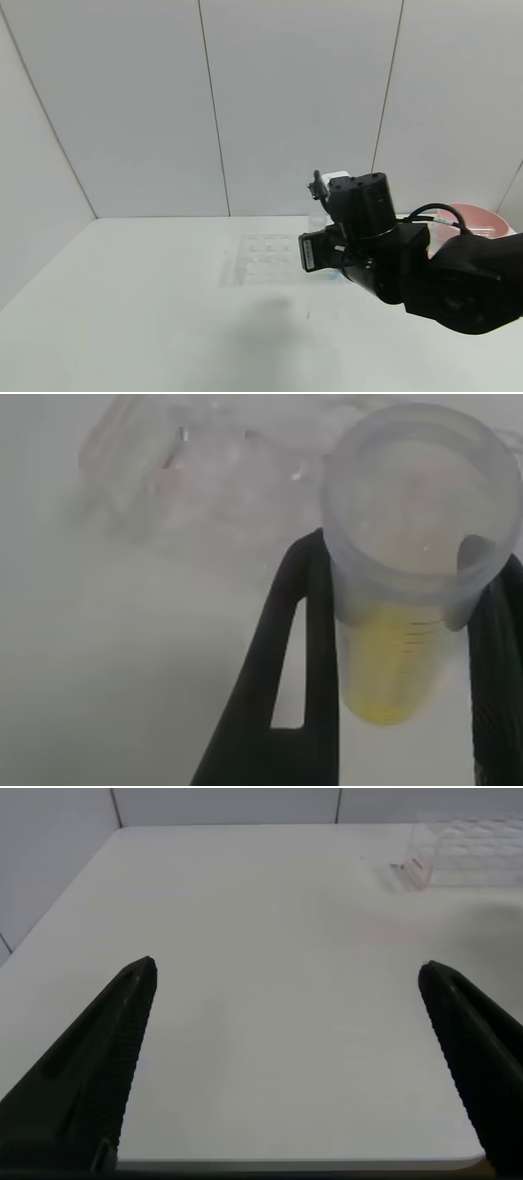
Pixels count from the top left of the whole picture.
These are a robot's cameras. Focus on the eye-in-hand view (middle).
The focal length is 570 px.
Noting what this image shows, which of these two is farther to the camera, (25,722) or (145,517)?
(145,517)

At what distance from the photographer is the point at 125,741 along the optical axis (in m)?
0.276

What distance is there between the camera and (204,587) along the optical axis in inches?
11.81

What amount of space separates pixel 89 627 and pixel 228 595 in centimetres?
7.1

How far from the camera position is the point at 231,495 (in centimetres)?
31.1

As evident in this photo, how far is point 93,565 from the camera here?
1.034 ft

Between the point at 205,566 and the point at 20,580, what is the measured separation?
0.098 metres

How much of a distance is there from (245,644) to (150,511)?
3.78 inches

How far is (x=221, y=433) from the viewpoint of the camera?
13.28 inches

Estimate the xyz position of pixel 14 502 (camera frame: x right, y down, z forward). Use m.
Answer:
(-0.136, -0.049, 0.339)

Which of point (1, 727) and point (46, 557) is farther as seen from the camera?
point (46, 557)

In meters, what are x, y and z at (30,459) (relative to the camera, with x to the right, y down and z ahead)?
(-0.132, -0.076, 0.349)

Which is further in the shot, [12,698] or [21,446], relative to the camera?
[21,446]

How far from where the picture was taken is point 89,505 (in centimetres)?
33.1

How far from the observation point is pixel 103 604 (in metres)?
0.306

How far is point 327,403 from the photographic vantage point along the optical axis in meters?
0.333

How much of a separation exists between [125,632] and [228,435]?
0.418 ft
